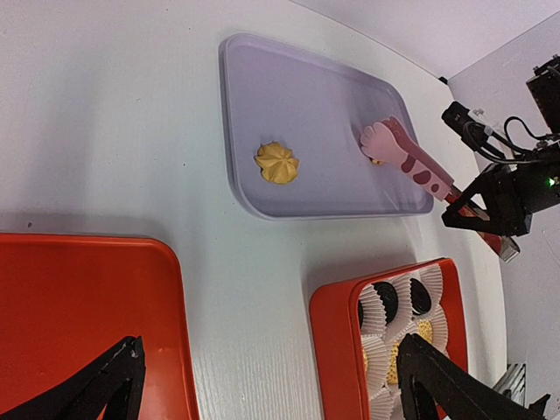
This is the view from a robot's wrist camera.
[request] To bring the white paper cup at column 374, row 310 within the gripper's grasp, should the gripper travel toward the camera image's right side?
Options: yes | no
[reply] yes
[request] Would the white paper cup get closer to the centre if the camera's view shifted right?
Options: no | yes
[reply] yes
